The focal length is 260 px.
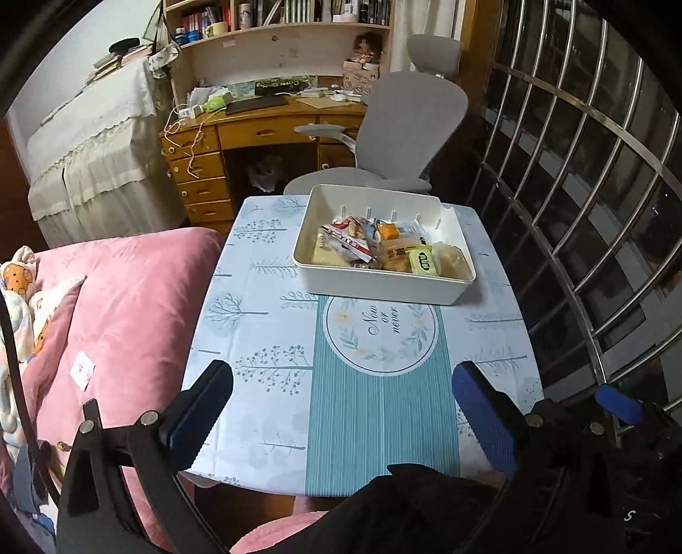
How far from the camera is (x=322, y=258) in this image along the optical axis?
1.637 feet

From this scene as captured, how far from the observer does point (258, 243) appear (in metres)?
0.592

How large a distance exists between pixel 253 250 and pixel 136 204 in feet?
4.033

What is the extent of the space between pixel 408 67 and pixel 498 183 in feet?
2.295

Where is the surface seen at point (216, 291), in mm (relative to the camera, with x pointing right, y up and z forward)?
(-259, -6, 507)

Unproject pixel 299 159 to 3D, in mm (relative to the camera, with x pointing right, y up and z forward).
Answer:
(-293, 901, 1672)

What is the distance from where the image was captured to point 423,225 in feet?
2.112

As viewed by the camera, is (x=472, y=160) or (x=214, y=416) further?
(x=472, y=160)

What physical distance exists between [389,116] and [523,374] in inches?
39.68

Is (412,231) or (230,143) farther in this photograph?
(230,143)

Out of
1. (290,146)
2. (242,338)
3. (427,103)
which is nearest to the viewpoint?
(242,338)

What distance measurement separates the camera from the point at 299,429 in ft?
1.186

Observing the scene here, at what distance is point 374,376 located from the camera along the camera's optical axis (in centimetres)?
42.0

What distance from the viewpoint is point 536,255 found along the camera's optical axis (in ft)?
2.000

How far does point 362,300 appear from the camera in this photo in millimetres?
509

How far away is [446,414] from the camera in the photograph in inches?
14.88

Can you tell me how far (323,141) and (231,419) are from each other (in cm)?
125.4
